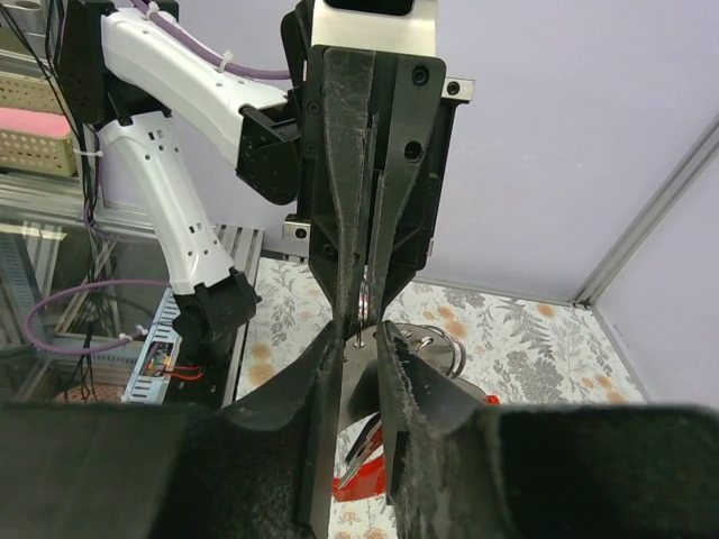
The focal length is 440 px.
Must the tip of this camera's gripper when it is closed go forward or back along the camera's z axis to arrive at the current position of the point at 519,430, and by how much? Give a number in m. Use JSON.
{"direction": "back", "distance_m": 0.116}

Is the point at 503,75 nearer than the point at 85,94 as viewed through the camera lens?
No

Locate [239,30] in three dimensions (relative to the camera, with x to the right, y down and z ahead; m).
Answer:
(-0.178, -0.352, 0.628)

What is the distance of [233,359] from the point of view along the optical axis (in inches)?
24.17

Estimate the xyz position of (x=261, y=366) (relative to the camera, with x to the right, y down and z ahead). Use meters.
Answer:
(-0.144, 0.130, 0.621)

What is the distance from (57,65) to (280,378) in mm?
474

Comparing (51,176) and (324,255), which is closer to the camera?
(324,255)

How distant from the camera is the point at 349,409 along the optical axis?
0.154 m

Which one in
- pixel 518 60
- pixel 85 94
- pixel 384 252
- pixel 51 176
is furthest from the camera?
pixel 51 176

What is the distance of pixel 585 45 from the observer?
0.652 meters

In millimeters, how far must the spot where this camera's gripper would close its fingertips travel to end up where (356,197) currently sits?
54

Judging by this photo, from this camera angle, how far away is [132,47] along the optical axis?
1.204ft

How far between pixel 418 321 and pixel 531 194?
322mm

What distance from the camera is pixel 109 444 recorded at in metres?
0.033

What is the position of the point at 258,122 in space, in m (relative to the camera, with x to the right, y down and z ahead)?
(-0.074, -0.107, 0.310)

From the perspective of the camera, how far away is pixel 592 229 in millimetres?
880

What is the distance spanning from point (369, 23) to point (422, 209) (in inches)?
3.43

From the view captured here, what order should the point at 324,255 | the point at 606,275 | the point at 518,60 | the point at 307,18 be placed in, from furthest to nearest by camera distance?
the point at 606,275 → the point at 518,60 → the point at 307,18 → the point at 324,255

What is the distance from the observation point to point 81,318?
24.45 inches

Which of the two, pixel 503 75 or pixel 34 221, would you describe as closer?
pixel 503 75

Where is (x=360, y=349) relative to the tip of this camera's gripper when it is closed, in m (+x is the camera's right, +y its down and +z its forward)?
(-0.001, 0.008, 0.005)

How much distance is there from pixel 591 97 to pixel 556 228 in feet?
0.853

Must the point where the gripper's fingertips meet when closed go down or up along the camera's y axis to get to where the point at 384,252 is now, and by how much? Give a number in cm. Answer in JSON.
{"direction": "up", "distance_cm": 2.7}

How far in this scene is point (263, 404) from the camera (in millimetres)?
79

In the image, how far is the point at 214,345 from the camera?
0.563 meters

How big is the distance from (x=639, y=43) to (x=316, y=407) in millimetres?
804

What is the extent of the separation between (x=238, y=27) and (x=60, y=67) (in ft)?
0.943
